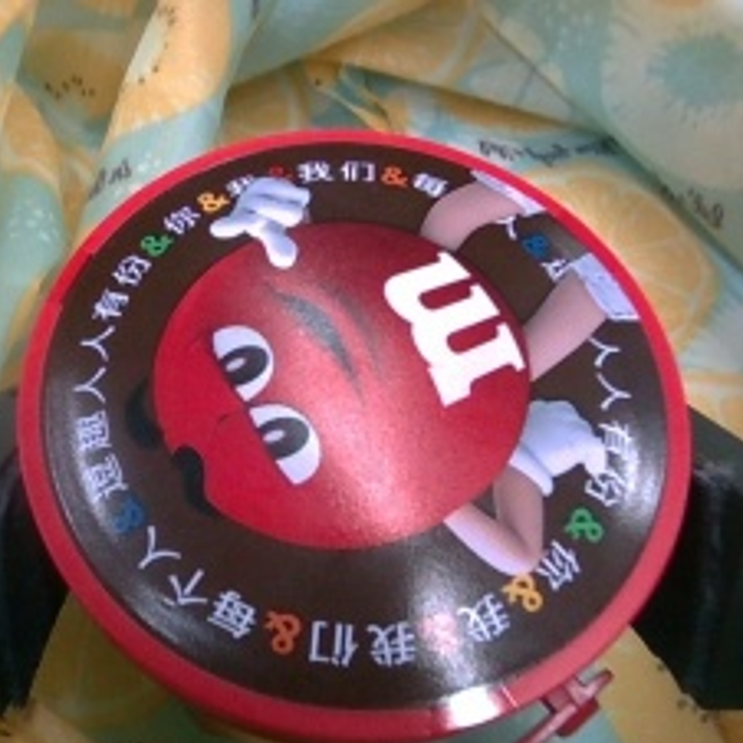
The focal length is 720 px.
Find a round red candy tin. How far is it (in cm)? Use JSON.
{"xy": [356, 452], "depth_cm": 7.0}
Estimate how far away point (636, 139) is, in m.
0.154
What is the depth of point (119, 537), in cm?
6.6
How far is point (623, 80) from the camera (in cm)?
14.9
